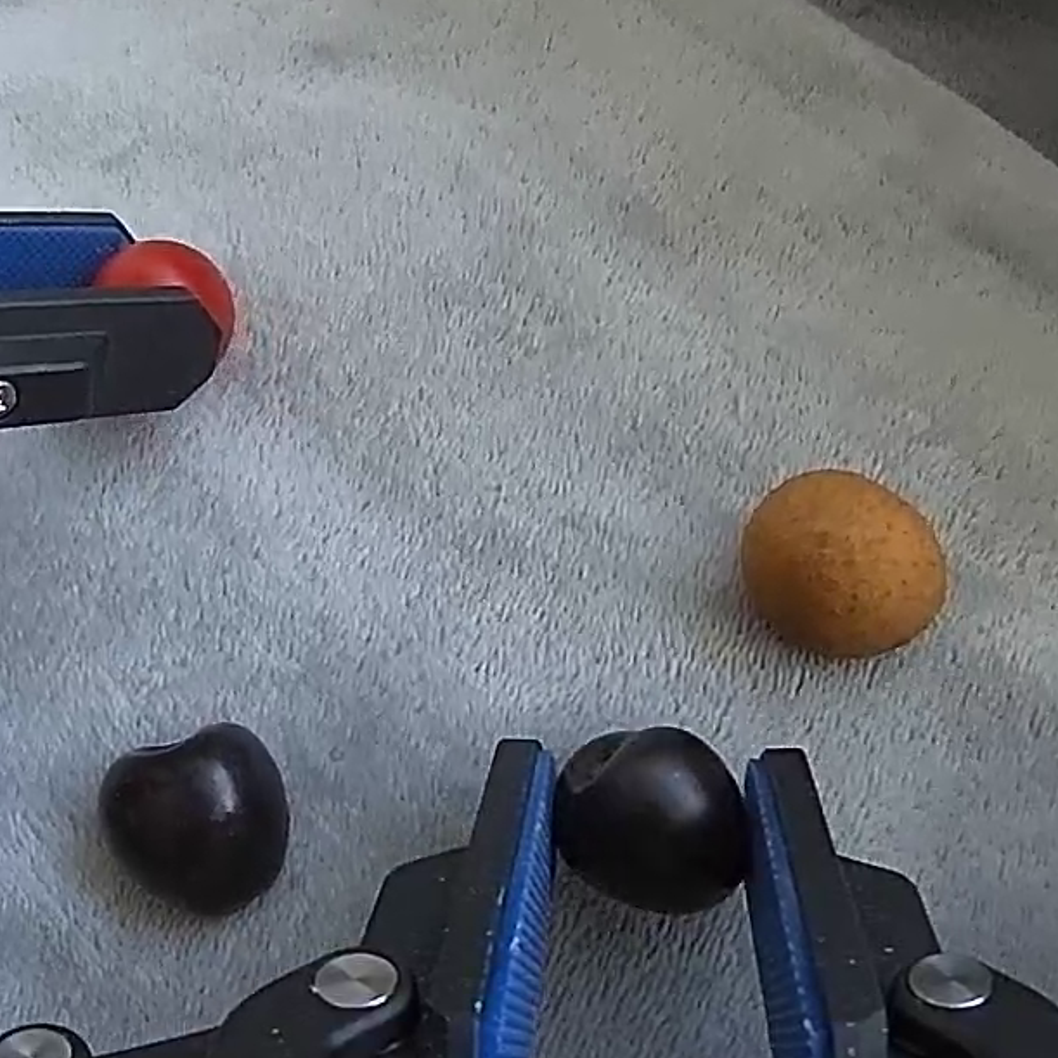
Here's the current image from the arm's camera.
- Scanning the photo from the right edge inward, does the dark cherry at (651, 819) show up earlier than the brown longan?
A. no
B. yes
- A
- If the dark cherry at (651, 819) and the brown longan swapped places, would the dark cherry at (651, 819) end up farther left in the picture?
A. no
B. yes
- A
